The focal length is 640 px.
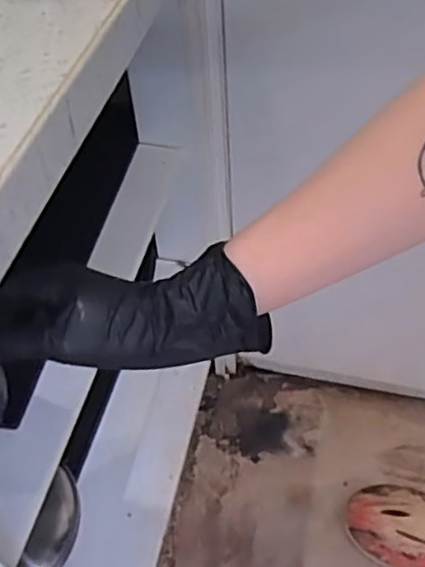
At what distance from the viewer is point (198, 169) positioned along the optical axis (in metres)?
0.771

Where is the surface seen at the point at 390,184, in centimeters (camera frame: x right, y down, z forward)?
(9.0, -5.0, 31.8)

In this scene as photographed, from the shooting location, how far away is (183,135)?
2.385 feet

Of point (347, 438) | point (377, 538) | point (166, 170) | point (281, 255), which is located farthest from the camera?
point (347, 438)

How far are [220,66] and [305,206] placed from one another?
0.385 m

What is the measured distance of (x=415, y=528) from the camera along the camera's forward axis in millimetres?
896

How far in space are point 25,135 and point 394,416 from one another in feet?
2.937

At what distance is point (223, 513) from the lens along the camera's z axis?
0.991m

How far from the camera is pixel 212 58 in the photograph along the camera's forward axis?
0.655 meters

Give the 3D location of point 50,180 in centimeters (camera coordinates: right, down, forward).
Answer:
(-8.7, -5.6, 34.0)

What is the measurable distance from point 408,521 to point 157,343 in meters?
0.674

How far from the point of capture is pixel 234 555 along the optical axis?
958 millimetres

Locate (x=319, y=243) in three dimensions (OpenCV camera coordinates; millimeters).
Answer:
(56, -21, 335)

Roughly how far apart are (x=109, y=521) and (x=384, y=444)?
0.440 metres

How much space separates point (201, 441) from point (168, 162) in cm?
49.5

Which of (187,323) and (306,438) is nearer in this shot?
(187,323)

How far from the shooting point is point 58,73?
34.4cm

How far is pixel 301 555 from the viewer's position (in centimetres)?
95.5

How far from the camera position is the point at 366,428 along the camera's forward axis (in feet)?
3.472

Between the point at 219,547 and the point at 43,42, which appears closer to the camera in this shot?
the point at 43,42

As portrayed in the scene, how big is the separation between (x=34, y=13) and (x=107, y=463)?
0.534m

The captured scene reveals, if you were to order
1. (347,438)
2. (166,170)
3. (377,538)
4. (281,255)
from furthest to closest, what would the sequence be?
(347,438)
(377,538)
(166,170)
(281,255)

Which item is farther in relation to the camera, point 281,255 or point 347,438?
point 347,438
